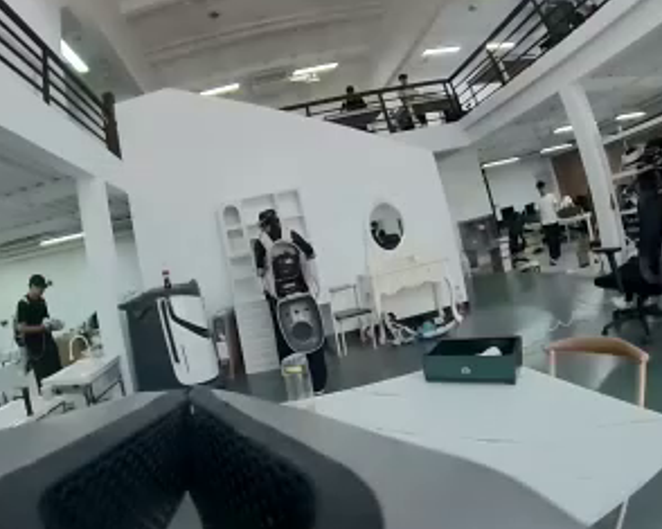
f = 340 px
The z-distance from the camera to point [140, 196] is 358 cm.
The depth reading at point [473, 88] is 639 cm.
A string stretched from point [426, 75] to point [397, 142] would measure 641 cm.
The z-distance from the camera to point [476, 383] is 91 cm.
